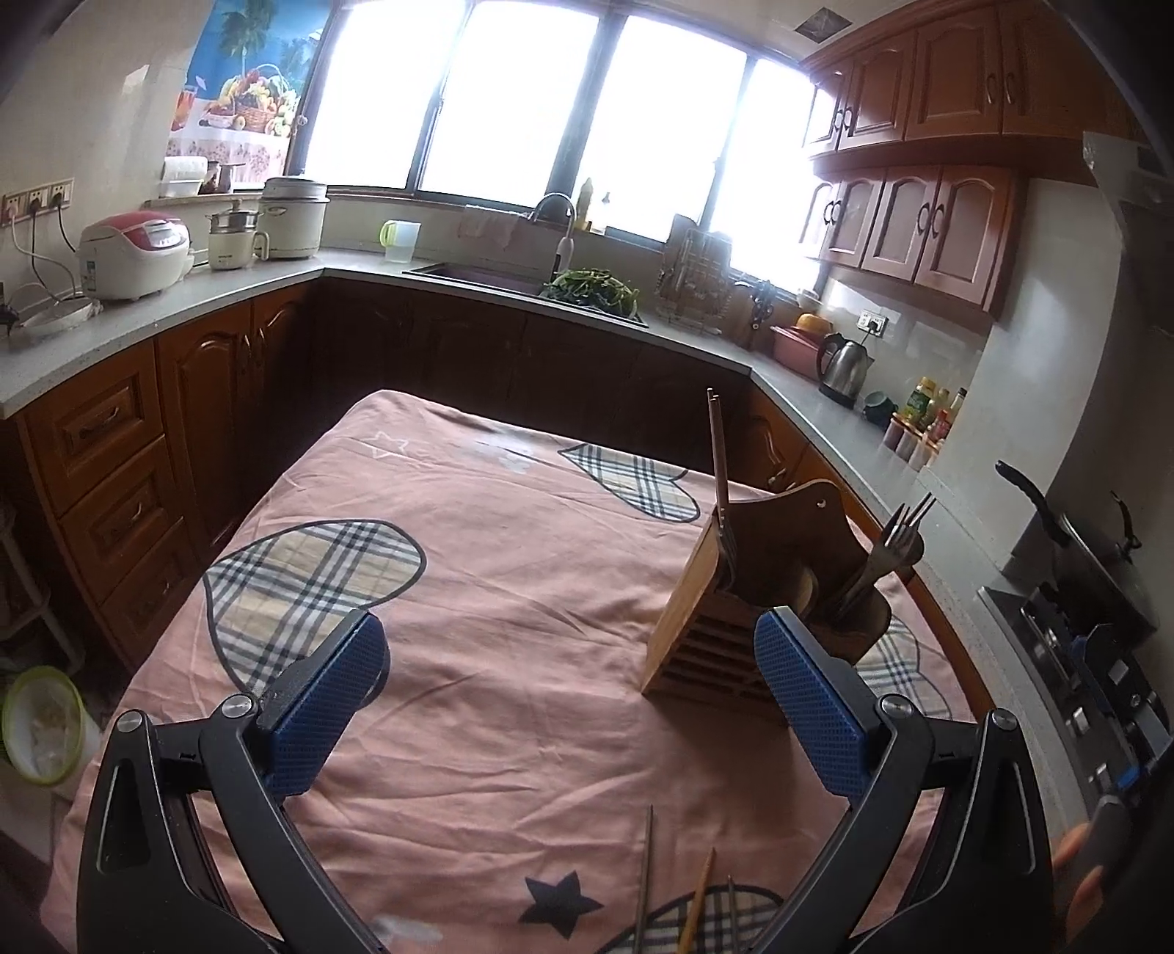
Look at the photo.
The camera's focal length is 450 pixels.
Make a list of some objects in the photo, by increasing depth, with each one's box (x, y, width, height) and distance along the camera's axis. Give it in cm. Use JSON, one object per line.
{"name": "metal fork", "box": [828, 493, 108, 130], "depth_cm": 27.0}
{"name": "wooden utensil holder", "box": [641, 480, 250, 241], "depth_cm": 29.9}
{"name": "seasoning bottle", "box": [901, 377, 35, 49], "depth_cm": 109.2}
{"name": "white rice cooker", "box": [258, 176, 71, 83], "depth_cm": 111.8}
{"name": "electric kettle", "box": [816, 332, 58, 76], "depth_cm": 132.5}
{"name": "plastic measuring cup", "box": [379, 220, 41, 43], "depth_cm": 144.0}
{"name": "green leafy vegetable", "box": [541, 269, 97, 49], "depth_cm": 146.7}
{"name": "red plastic container", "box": [771, 327, 49, 55], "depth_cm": 155.9}

